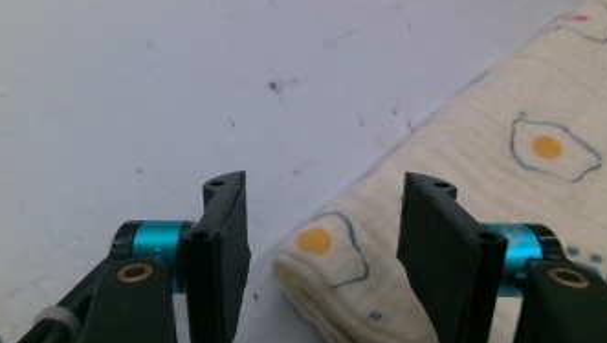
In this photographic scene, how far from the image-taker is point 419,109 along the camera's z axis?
17.5 centimetres

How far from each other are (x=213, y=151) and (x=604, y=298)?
11.8 centimetres

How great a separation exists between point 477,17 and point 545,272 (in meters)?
0.194

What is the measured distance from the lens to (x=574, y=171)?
155 millimetres

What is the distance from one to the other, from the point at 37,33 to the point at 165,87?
63 millimetres

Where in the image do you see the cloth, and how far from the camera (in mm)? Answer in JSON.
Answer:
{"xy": [375, 268], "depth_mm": 98}

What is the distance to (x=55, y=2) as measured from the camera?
17.9 cm

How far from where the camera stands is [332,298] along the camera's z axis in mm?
95

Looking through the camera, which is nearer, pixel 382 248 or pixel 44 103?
pixel 382 248

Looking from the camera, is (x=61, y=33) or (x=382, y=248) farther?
(x=61, y=33)

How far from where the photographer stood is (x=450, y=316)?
74 millimetres

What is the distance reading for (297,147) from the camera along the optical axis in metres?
0.153

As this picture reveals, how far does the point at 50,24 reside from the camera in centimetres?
17.0

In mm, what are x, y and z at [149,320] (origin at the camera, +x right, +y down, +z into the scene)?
(-22, 22, 56)

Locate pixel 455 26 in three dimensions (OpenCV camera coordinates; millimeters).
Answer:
(80, -76, 216)

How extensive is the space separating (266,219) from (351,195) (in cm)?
3.2

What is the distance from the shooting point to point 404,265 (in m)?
0.095

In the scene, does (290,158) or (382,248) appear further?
(290,158)
